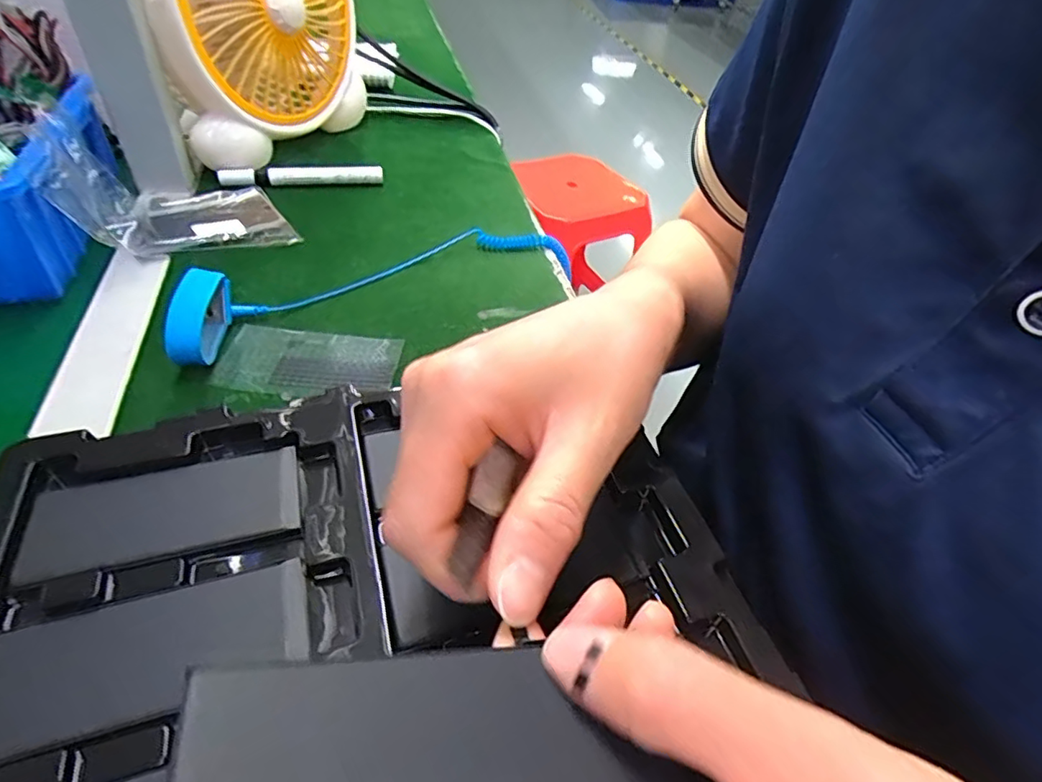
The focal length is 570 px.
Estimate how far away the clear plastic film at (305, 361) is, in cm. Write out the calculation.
Opposite edges: (218, 356), (394, 375)
True size across the line of sight ≈ 11.3 cm
Apparent size = √((394 − 218)² + (375 − 356)²) = 177 px
Distance = focal length × true size ÷ apparent size = 570 × 11.3 ÷ 177 = 36.4 cm
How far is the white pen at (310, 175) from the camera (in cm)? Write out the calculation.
Opposite edges: (217, 178), (383, 174)
True size across the line of sight ≈ 15.5 cm
Apparent size = √((383 − 217)² + (178 − 174)²) = 166 px
Distance = focal length × true size ÷ apparent size = 570 × 15.5 ÷ 166 = 53.2 cm
